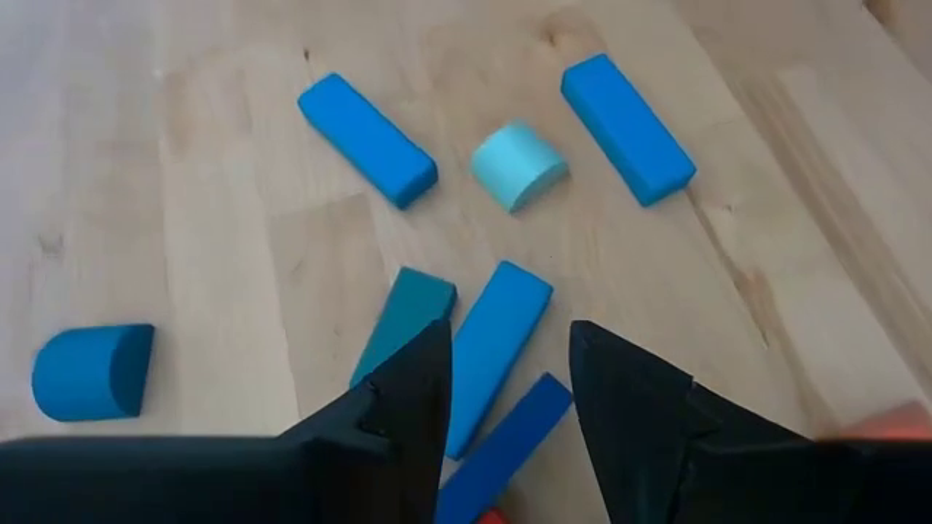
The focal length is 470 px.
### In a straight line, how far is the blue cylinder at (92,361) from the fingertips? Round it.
17cm

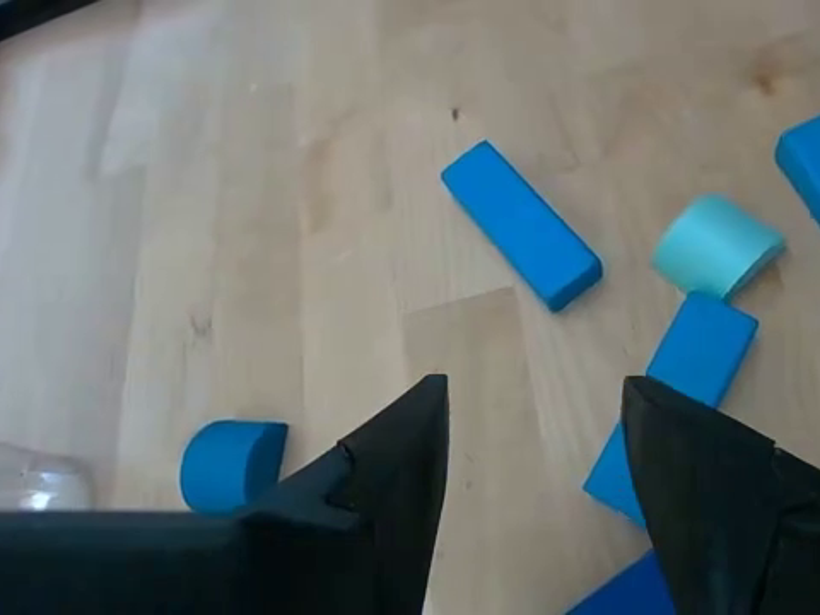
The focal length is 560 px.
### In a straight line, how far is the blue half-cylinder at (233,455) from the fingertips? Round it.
15cm

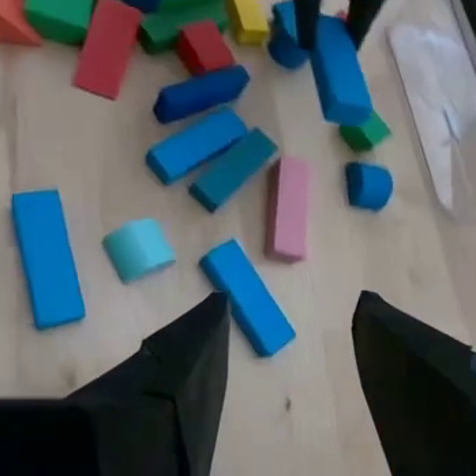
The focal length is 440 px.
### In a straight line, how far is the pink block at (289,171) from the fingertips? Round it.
23cm

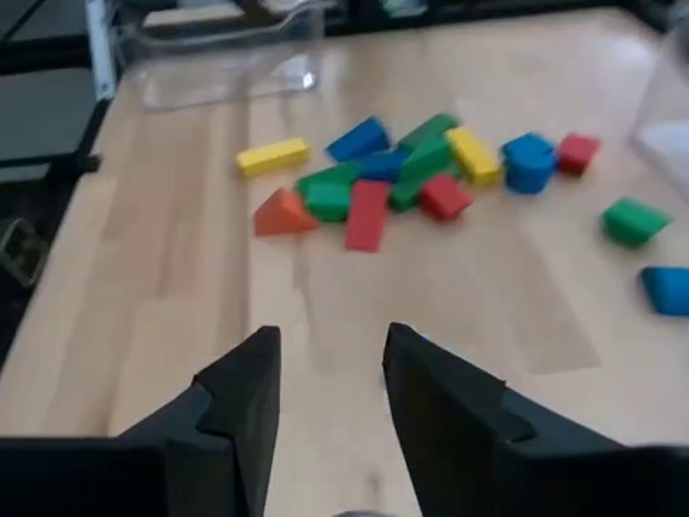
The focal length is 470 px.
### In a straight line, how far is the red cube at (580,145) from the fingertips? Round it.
43cm

